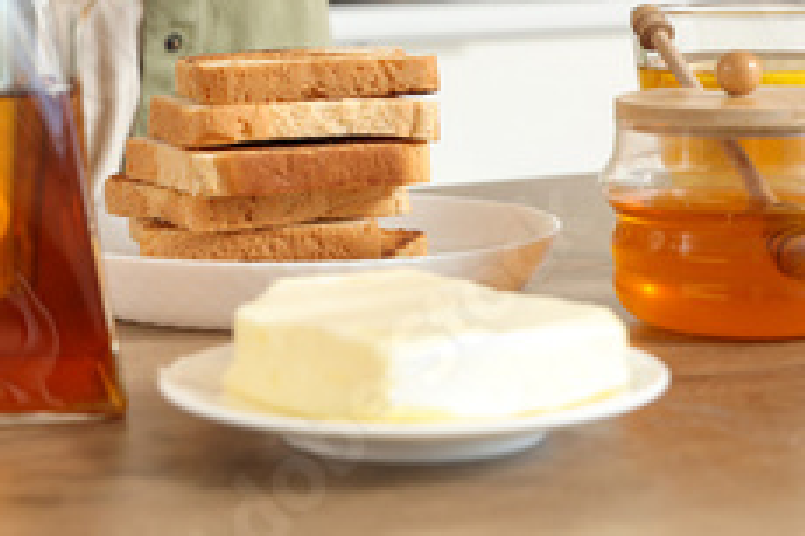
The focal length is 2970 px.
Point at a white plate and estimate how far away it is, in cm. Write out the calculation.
Pixel: (397, 439)
Endpoints: (159, 390), (652, 401)
Size in pixels = √((652 - 159)² + (401 - 390)²) = 493 px
True size ≈ 14.6 cm
Distance = focal length · true size / size in pixels = 2970 · 14.6 / 493 = 88.0 cm
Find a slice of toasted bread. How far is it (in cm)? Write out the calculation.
Pixel: (278, 166)
Endpoints: (124, 169), (428, 162)
Size in pixels = √((428 - 124)² + (169 - 162)²) = 304 px
True size ≈ 11.2 cm
Distance = focal length · true size / size in pixels = 2970 · 11.2 / 304 = 109.4 cm
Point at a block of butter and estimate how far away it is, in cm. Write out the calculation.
Pixel: (418, 348)
Endpoints: (232, 341), (624, 352)
Size in pixels = √((624 - 232)² + (352 - 341)²) = 392 px
True size ≈ 11.6 cm
Distance = focal length · true size / size in pixels = 2970 · 11.6 / 392 = 87.9 cm
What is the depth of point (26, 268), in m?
0.934
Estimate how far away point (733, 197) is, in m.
1.032
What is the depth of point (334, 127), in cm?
109.3
